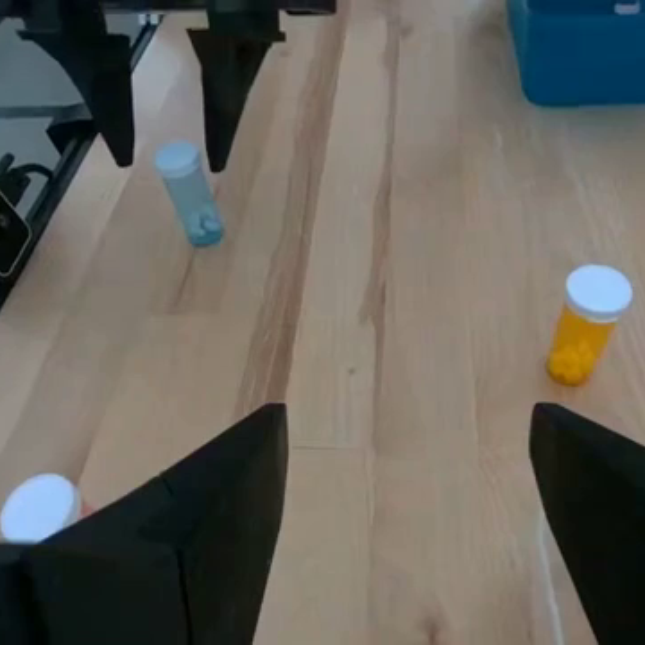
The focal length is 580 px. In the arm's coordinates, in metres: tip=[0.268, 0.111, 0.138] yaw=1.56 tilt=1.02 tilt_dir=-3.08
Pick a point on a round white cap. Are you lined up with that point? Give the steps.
Round white cap: at (176, 160)
Where the gripper would land if it went straight down: (424, 604)
Offset right in the picture ≈ -0.118 m
Offset up in the picture ≈ 0.213 m
Picture right, in the arm's axes = (cos(yaw), sin(yaw)) = (cos(1.56), sin(1.56)) = (0.011, 1.000)
Picture up, in the arm's axes = (-sin(yaw), cos(yaw)) = (-1.000, 0.011)
Move = offset right × picture right + offset up × picture up = -0.118 × (0.011, 1.000) + 0.213 × (-1.000, 0.011) = (-0.214, -0.116) m
New position = tip + move = (0.268, 0.111) + (-0.214, -0.116) = (0.054, -0.005) m
Distance to move = √((-0.214)² + (-0.116)²) = 0.243 m
Lined up (within 0.02 m)? 0.243 ≥ 0.02, so no
